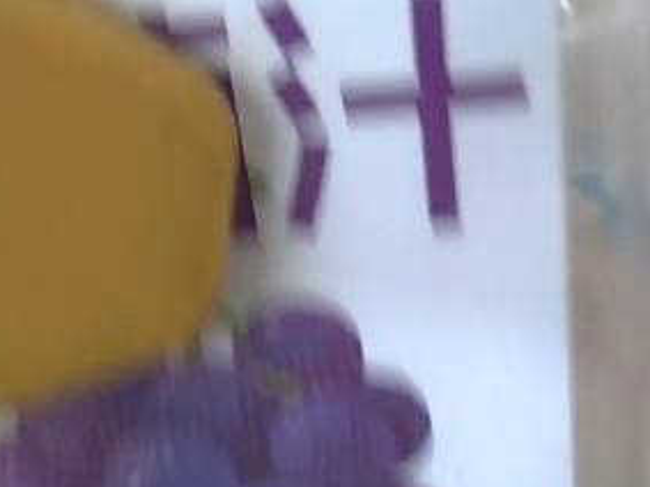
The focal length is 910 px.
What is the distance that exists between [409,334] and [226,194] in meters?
0.015

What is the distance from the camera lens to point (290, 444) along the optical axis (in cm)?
6.0

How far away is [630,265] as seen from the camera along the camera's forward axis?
8.87 inches

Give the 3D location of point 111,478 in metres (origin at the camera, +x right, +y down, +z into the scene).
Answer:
(-0.015, 0.016, 0.063)

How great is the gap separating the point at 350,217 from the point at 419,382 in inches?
0.46

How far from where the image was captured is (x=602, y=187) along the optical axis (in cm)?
21.0

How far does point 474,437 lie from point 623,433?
0.248 metres

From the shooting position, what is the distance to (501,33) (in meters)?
0.055

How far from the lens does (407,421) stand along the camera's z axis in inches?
2.31

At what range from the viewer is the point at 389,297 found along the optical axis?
0.058 metres

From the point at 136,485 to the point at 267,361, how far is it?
0.013 m

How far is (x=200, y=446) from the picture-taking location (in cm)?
6.2

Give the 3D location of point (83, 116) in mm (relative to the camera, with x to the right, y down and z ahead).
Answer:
(-14, -7, 55)

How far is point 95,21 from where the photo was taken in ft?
0.182

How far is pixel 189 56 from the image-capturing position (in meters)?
0.060

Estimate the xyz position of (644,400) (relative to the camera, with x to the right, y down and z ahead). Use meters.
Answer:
(0.099, 0.048, 0.269)
